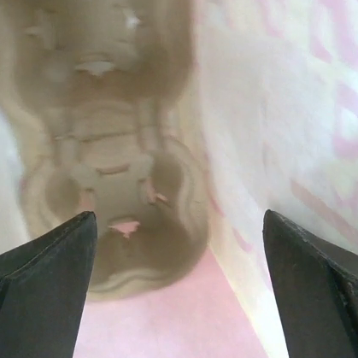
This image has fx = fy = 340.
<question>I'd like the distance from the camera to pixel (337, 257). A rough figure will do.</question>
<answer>9 centimetres, roughly.</answer>
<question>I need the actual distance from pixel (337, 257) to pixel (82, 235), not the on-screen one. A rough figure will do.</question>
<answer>The distance is about 9 centimetres.</answer>
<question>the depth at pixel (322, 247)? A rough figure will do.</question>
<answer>I'd estimate 10 centimetres.</answer>
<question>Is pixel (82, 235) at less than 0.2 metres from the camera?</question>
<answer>yes</answer>
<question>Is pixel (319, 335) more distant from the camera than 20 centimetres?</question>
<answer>no</answer>
